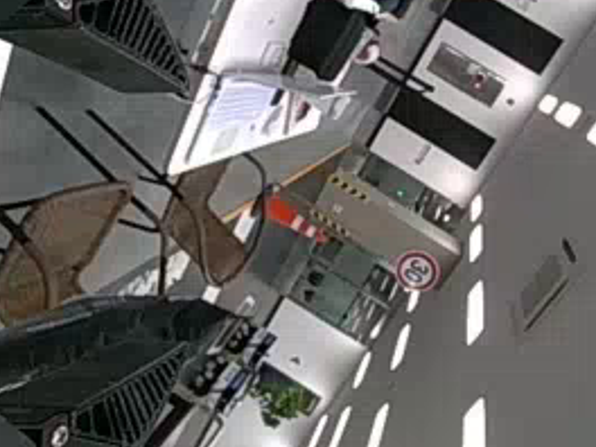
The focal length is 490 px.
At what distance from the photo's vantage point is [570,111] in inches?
236.68

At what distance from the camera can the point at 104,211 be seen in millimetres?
1640

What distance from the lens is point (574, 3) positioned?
764.1 cm

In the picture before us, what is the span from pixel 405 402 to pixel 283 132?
510.0 centimetres

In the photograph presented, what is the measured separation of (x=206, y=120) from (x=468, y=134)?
27.604ft

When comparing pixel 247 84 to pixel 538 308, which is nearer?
pixel 247 84

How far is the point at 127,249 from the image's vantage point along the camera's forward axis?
3.086m

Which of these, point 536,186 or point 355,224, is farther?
point 355,224

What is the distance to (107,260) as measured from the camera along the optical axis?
293.9 cm

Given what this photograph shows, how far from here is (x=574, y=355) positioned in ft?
9.476

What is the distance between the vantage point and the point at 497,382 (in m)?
3.763

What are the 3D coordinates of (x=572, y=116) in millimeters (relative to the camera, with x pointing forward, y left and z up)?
(5809, -3498, 1375)

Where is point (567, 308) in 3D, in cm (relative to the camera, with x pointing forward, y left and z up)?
(329.5, -193.8, -61.3)

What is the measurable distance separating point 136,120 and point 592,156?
4127 mm

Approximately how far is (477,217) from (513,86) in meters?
2.512

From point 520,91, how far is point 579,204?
490.5cm

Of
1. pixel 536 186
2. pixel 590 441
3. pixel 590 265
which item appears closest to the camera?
pixel 590 441

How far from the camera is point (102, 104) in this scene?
206.4 cm

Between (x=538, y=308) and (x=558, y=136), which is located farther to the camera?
(x=558, y=136)

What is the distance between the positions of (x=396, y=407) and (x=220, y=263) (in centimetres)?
474.7

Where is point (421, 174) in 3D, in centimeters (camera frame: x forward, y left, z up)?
(915.7, -237.1, 93.4)

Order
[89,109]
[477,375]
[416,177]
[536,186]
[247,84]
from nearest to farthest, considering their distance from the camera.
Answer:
[247,84] < [89,109] < [477,375] < [536,186] < [416,177]

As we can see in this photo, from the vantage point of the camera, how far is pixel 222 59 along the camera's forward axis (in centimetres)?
109.9
